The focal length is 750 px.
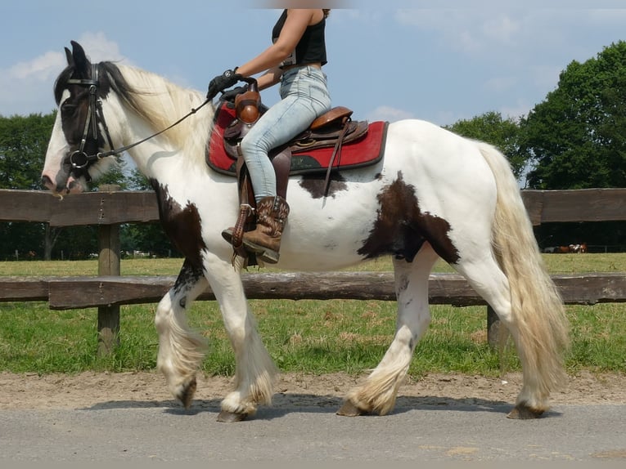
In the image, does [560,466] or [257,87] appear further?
[257,87]

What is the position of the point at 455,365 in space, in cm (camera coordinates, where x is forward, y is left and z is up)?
(699, -133, -123)

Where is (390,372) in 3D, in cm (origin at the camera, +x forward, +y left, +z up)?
(534, -56, -99)

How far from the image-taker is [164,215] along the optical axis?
5.31 metres

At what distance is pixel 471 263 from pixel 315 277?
2.32 m

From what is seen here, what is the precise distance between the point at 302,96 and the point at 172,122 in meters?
1.02

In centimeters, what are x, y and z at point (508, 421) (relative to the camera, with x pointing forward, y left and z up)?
(504, -132, -127)

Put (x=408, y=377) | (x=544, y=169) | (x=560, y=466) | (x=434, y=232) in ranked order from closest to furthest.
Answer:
(x=560, y=466)
(x=434, y=232)
(x=408, y=377)
(x=544, y=169)

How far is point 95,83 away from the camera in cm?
550

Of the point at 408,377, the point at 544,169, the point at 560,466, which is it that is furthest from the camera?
the point at 544,169

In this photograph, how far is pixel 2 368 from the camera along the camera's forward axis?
7.17 meters

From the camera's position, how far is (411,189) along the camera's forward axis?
17.0 feet

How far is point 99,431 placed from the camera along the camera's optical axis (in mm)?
4726

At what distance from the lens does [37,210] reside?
731 centimetres

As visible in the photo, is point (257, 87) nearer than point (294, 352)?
Yes

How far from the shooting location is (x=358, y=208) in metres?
5.14

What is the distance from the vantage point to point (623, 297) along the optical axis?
7.04m

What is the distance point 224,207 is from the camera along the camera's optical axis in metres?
5.19

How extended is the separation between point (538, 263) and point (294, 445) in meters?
2.21

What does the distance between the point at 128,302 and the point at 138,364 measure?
0.60m

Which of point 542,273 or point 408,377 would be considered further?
point 408,377

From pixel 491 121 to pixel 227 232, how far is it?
7807 cm

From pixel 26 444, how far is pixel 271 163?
7.64ft
